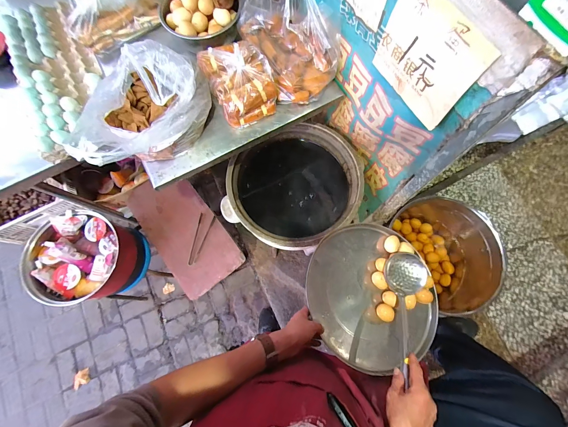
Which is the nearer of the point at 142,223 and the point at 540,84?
the point at 540,84

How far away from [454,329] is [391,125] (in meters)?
0.778

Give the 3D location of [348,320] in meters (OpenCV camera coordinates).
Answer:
(0.171, 0.284, 0.673)

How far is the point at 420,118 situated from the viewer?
508 mm

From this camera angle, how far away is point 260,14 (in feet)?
2.178

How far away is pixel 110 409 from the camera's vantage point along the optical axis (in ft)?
0.965

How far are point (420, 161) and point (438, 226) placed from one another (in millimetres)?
494

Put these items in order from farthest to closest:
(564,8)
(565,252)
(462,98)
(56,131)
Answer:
(565,252)
(56,131)
(462,98)
(564,8)

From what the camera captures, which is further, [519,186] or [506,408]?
[519,186]

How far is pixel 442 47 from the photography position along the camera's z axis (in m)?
0.406

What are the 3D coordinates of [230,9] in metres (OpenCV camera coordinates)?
(-0.150, -0.569, 0.707)

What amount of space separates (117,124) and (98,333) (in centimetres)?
121.8

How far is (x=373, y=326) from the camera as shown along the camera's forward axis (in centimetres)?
68.3

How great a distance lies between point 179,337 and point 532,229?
5.885ft

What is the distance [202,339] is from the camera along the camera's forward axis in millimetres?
1370

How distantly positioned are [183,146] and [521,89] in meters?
0.677

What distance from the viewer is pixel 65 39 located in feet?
3.021

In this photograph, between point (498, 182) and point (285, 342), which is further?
point (498, 182)

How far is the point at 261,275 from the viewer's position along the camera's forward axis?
131.6 centimetres

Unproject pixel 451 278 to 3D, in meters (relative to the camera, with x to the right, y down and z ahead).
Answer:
(0.633, 0.245, 0.959)

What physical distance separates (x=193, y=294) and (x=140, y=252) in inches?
10.74

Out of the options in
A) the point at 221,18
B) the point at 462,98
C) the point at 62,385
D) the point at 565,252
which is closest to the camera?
the point at 462,98

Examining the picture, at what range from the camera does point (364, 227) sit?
0.761m
